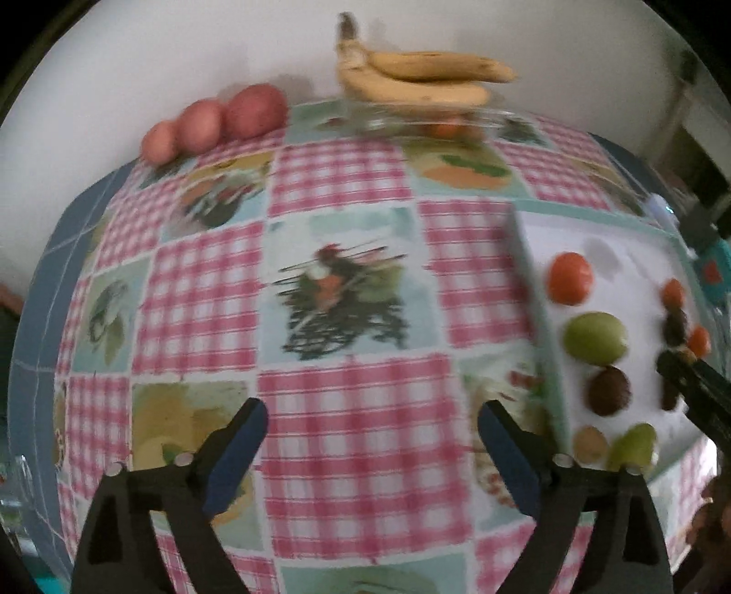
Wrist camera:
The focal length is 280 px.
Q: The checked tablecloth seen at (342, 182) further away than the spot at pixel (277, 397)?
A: yes
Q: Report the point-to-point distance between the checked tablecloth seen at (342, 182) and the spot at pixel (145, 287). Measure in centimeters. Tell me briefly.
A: Approximately 20.3 cm.
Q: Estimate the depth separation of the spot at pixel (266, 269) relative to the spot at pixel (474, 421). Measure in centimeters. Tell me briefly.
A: 4.2 cm more distance.
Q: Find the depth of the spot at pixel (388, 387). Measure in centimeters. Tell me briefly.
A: That's 16.3 cm.
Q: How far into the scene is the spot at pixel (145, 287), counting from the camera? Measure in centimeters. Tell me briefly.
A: Looks like 19.4 cm.
